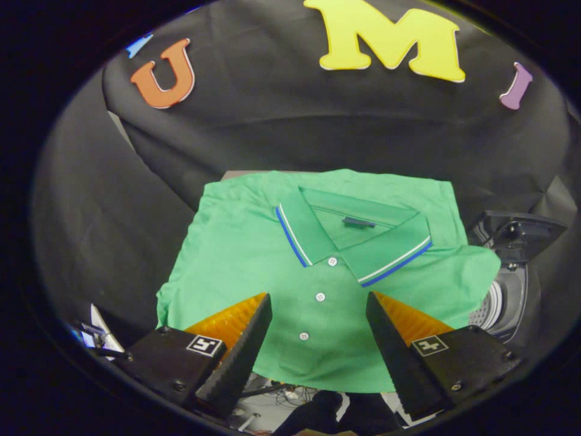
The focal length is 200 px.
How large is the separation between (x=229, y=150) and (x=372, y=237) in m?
0.646

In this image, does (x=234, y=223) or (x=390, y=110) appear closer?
(x=234, y=223)

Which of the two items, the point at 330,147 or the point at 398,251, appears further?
the point at 330,147

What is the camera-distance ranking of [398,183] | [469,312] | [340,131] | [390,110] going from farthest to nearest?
[340,131], [390,110], [398,183], [469,312]

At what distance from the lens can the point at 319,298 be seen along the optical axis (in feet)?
0.531

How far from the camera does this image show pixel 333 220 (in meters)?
0.210

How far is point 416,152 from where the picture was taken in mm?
518

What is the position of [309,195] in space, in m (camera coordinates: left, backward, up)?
(-0.023, -0.235, 0.031)

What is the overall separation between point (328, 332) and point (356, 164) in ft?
2.050

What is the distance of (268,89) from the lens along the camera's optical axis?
41.6cm

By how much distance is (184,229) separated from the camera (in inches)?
32.81

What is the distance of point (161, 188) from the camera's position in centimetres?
69.3

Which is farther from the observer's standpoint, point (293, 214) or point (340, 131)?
point (340, 131)

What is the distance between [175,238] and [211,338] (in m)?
0.872

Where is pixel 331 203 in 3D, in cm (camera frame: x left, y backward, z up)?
(-4.7, -22.4, 1.9)

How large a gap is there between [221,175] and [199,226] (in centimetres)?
60.8

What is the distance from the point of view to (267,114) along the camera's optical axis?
501 millimetres

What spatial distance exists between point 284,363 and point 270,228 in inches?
6.46

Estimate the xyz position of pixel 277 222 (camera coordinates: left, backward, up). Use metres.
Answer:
(0.015, -0.222, -0.006)

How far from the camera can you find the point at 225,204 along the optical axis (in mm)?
258

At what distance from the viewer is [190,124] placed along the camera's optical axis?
21.44 inches

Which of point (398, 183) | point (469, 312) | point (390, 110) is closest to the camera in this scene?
point (469, 312)

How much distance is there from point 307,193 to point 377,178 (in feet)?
0.316
